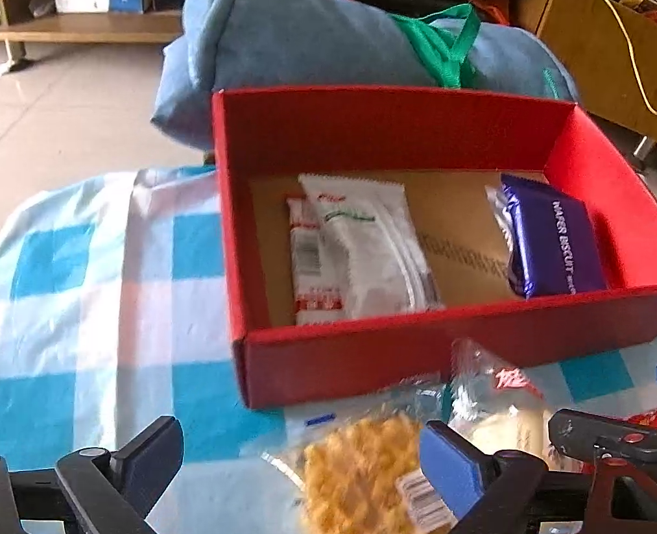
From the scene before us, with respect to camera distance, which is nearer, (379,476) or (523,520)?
(523,520)

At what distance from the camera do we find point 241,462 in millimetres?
211

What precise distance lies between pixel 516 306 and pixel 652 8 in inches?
32.33

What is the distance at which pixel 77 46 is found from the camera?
96.8cm

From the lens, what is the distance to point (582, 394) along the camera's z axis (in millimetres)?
253

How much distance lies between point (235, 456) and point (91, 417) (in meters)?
0.08

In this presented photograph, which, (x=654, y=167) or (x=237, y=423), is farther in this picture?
(x=654, y=167)

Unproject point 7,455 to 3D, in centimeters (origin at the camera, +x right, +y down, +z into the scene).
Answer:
(-16.5, 9.3, 19.5)

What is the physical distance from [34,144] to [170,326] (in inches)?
27.70

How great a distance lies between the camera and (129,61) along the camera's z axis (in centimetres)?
92.9

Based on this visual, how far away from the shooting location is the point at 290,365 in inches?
7.76

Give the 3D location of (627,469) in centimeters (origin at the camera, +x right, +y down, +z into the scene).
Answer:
(6.4, 4.1, 8.2)

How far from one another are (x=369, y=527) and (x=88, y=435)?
0.14m

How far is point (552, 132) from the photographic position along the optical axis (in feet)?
1.17

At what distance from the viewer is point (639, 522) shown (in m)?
0.06

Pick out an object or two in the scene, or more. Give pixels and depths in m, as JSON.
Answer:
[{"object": "rolled blue blanket", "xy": [306, 34], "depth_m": 0.316}, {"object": "red box", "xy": [392, 346], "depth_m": 0.202}, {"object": "checked worktop", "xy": [79, 320], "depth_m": 0.246}, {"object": "white snack packet", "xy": [363, 249], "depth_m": 0.258}, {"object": "purple wafer biscuit pack", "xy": [554, 249], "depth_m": 0.287}, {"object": "green strap", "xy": [442, 40], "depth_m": 0.386}]

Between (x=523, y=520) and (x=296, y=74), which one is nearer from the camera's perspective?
(x=523, y=520)

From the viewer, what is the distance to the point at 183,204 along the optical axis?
1.021 ft
